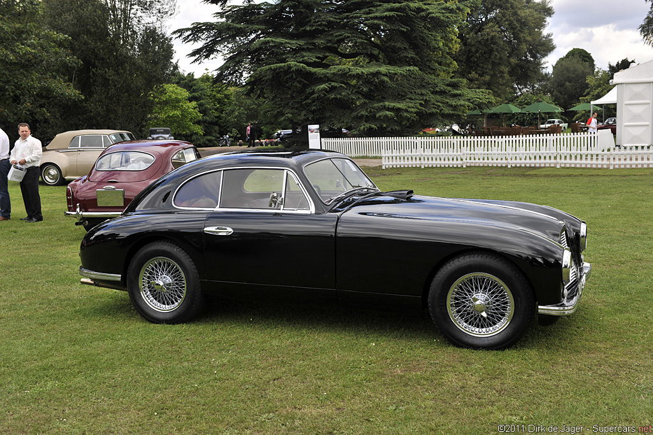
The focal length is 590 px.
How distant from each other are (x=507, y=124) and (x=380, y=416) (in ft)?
206

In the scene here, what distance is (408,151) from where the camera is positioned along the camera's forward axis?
24.9 metres

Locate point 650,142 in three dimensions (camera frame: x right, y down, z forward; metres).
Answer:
(12.55, -2.91, 22.72)

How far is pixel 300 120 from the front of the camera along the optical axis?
3328 cm

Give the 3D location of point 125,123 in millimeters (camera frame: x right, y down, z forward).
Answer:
(-11140, -5226, 32500)

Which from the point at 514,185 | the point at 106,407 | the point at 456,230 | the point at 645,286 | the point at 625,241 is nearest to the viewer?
the point at 106,407

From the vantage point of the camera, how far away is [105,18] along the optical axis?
31688 mm

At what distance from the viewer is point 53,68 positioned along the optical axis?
1050 inches

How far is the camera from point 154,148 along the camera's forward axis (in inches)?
429

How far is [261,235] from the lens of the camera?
500 cm

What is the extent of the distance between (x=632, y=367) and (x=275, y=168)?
3.20 m

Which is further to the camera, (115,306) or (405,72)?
(405,72)

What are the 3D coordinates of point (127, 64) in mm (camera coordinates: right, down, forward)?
(-10731, -8242, 31609)

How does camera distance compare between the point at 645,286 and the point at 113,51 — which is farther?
the point at 113,51

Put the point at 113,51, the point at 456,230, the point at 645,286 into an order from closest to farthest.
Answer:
the point at 456,230 → the point at 645,286 → the point at 113,51

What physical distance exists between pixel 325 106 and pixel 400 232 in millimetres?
29473

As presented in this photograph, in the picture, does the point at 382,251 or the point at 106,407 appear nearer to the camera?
the point at 106,407

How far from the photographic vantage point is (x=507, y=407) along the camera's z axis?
356 centimetres

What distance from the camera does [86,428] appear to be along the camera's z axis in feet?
11.3

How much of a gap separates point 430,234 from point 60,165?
711 inches

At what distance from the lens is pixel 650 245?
7.76m

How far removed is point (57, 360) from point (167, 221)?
147 cm

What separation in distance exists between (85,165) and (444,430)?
1869 centimetres
